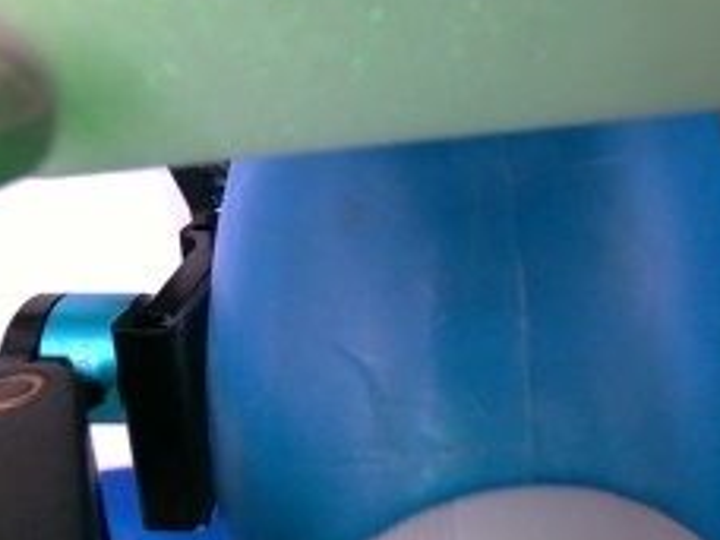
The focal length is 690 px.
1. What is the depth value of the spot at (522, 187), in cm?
6.7 centimetres.
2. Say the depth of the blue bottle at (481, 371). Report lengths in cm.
6.4 centimetres.
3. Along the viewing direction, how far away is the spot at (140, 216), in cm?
28.6 centimetres.
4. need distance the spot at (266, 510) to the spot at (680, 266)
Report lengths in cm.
4.8 centimetres.
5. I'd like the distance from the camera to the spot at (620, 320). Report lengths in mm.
65 millimetres.
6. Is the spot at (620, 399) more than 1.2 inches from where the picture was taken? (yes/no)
Yes.
